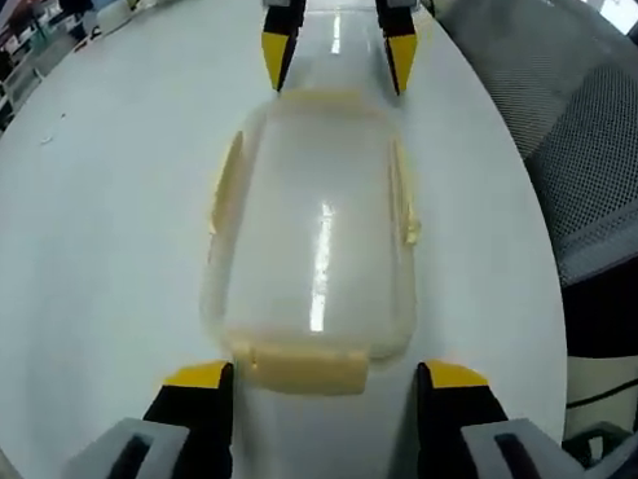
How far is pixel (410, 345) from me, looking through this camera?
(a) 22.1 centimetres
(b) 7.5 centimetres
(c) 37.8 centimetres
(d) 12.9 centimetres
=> (d) 12.9 centimetres
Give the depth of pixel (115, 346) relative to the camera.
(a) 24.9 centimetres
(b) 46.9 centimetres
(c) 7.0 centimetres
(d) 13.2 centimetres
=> (d) 13.2 centimetres
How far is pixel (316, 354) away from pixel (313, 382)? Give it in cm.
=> 1.5 centimetres
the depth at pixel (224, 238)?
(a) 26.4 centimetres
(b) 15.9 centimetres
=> (b) 15.9 centimetres
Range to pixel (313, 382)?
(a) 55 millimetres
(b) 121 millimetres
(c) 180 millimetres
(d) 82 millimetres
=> (b) 121 millimetres
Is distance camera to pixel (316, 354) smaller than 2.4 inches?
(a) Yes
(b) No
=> (b) No
